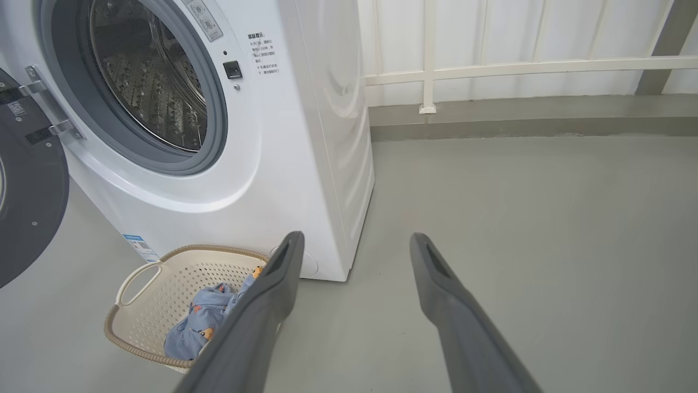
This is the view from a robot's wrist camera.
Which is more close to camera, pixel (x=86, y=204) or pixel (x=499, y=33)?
Should be pixel (x=499, y=33).
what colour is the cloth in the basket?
it's mostly blue, with some small orange patches.
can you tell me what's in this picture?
a gripper's two dark fingers reach over a grey floor beside a white front-loading washing machine, with a laundry basket in front of it and a railing behind.
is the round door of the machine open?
yes, it's open
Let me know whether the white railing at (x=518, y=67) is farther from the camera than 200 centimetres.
no
